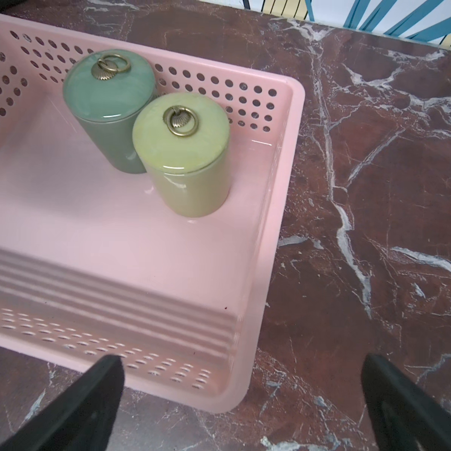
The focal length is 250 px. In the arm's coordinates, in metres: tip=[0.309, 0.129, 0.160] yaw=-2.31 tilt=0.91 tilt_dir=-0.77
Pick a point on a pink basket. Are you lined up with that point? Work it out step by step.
Pink basket: pixel (81, 219)
Spot straight below the gripper: (237, 361)
Offset right in the image ≈ -0.166 m
Offset up in the image ≈ 0.121 m
Image right, in the arm's axes = (cos(yaw), sin(yaw)) = (cos(-2.31), sin(-2.31)) = (-0.674, -0.739)
Image up, in the arm's axes = (-sin(yaw), cos(yaw)) = (0.739, -0.674)
Move = offset right × image right + offset up × image up = -0.166 × (-0.674, -0.739) + 0.121 × (0.739, -0.674) = (0.201, 0.041) m
Target = tip + move = (0.309, 0.129) + (0.201, 0.041) = (0.510, 0.170) m
Distance to move = √(0.201² + 0.041²) = 0.205 m
Lined up (within 0.02 m)? 0.205 ≥ 0.02, so no
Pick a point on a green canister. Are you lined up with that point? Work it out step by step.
Green canister: pixel (109, 105)
Spot straight below the gripper: (237, 361)
Offset right in the image ≈ -0.112 m
Offset up in the image ≈ 0.179 m
Image right, in the arm's axes = (cos(yaw), sin(yaw)) = (cos(-2.31), sin(-2.31)) = (-0.674, -0.739)
Image up, in the arm's axes = (-sin(yaw), cos(yaw)) = (0.739, -0.674)
Move = offset right × image right + offset up × image up = -0.112 × (-0.674, -0.739) + 0.179 × (0.739, -0.674) = (0.208, -0.038) m
Target = tip + move = (0.309, 0.129) + (0.208, -0.038) = (0.517, 0.091) m
Distance to move = √(0.208² + (-0.038)²) = 0.211 m
Lined up (within 0.02 m)? 0.211 ≥ 0.02, so no
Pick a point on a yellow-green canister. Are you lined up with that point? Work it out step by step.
Yellow-green canister: pixel (183, 153)
Spot straight below the gripper: (237, 361)
Offset right in the image ≈ -0.044 m
Offset up in the image ≈ 0.133 m
Image right, in the arm's axes = (cos(yaw), sin(yaw)) = (cos(-2.31), sin(-2.31)) = (-0.674, -0.739)
Image up, in the arm's axes = (-sin(yaw), cos(yaw)) = (0.739, -0.674)
Move = offset right × image right + offset up × image up = -0.044 × (-0.674, -0.739) + 0.133 × (0.739, -0.674) = (0.128, -0.057) m
Target = tip + move = (0.309, 0.129) + (0.128, -0.057) = (0.437, 0.072) m
Distance to move = √(0.128² + (-0.057)²) = 0.140 m
Lined up (within 0.02 m)? 0.140 ≥ 0.02, so no
